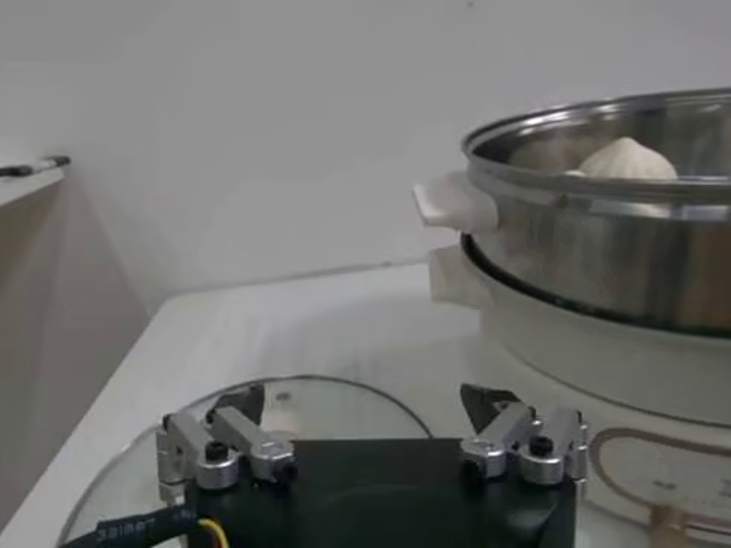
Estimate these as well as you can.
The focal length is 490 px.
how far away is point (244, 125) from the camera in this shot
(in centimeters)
Roughly 63.0 cm.
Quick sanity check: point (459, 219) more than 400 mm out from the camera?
Nope.
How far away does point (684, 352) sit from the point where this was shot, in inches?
Roughly 9.4 in.
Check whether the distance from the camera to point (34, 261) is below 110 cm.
Yep.
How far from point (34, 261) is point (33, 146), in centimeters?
Roughly 16.7 cm.
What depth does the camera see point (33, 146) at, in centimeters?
Roughly 62.1 cm.
